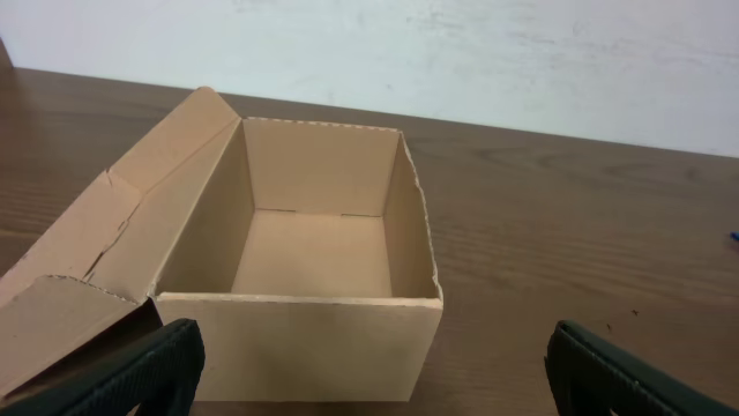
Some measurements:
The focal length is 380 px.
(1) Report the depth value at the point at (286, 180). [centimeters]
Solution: 35.1 centimetres
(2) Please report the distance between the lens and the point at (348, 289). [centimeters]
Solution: 31.1 centimetres
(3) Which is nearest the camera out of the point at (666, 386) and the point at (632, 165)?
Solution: the point at (666, 386)
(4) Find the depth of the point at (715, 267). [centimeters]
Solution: 39.9 centimetres
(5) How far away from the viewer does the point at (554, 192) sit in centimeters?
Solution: 48.1 centimetres
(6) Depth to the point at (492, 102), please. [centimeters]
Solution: 59.5 centimetres
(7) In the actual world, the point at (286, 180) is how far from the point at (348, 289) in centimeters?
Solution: 11.8 centimetres
